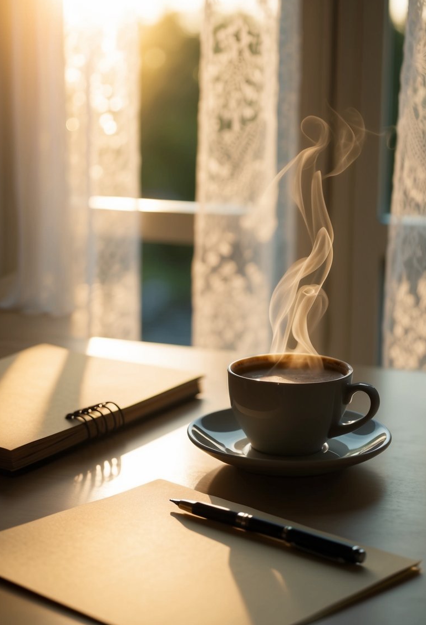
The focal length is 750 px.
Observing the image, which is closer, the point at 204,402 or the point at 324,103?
the point at 204,402

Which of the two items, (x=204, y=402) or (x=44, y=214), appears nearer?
(x=204, y=402)

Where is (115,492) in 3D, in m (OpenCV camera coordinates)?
(-0.09, 0.16, 0.68)

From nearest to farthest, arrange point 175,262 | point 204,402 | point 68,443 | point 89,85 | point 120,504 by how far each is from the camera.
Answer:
point 120,504
point 68,443
point 204,402
point 89,85
point 175,262

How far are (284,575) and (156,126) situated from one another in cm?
183

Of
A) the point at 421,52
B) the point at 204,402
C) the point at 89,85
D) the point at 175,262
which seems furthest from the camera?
the point at 175,262

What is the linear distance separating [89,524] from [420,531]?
265 millimetres

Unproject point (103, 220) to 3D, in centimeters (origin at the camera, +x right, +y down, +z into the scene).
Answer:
(-29, -24, 196)

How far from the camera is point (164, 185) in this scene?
85.7 inches

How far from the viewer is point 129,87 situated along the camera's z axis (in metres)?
1.83

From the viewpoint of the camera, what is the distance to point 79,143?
191 cm

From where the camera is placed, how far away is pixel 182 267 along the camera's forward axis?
91.2 inches

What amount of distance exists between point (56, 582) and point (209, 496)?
0.18 metres

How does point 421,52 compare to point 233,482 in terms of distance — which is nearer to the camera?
point 233,482

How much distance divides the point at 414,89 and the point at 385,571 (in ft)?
4.05

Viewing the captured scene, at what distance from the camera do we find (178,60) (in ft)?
6.81

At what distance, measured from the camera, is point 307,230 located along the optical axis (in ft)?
6.03

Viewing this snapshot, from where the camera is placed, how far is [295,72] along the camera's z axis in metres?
1.74

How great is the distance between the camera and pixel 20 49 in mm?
1873

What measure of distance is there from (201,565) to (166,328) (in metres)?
1.92

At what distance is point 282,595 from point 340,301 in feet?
4.65

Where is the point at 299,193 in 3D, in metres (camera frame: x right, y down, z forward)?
(0.20, -0.27, 1.70)

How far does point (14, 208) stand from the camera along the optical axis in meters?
2.02
